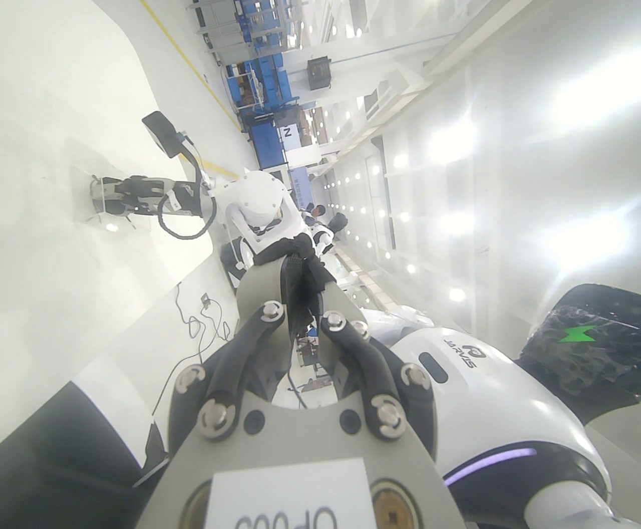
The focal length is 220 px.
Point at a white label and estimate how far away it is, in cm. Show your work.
Location: (326, 495)
Edge pixels: (211, 493), (369, 493)
Apparent size = 369 − 211 = 158 px
Real size ≈ 3.6 cm
Depth = focal length × real size ÷ apparent size = 220 × 3.6 ÷ 158 = 5.0 cm
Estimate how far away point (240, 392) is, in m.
0.070
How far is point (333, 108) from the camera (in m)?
6.607
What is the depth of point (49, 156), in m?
0.290
